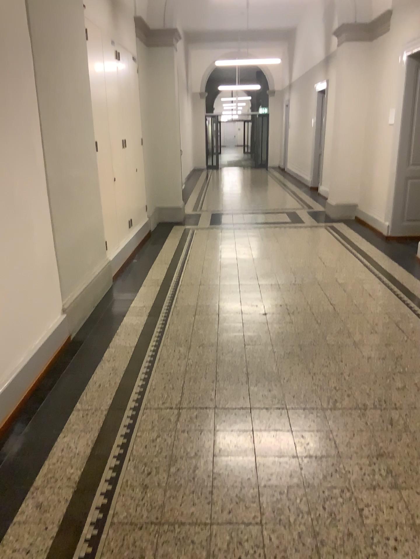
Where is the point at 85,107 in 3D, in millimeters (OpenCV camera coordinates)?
(-1099, -1479, 4129)

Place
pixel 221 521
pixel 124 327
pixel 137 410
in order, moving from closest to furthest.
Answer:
pixel 221 521, pixel 137 410, pixel 124 327

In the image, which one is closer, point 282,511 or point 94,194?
point 282,511

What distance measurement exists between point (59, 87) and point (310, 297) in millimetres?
2804

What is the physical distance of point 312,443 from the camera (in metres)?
2.34

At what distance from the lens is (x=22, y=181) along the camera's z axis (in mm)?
2766

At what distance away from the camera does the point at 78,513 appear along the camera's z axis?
1.93 m

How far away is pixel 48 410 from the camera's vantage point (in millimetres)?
2652

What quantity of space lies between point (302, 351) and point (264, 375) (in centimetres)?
46

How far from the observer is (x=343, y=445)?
232cm

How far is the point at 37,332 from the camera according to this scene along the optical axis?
9.71 ft

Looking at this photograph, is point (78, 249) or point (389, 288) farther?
point (389, 288)

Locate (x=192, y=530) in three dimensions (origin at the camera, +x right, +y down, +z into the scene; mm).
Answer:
(-65, 1013, 1828)

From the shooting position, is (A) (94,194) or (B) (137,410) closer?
(B) (137,410)

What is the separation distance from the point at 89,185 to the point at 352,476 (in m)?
3.23

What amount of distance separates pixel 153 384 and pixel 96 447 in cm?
67

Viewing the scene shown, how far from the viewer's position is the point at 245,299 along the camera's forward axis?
4.42 metres

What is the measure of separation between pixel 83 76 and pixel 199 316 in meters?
2.36

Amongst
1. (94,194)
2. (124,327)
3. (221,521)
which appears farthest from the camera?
(94,194)

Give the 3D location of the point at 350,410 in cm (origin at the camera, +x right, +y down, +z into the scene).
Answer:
(79, 77, 261)

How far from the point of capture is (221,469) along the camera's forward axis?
216 cm

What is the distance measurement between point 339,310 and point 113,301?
6.85ft

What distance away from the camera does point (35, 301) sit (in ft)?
9.71
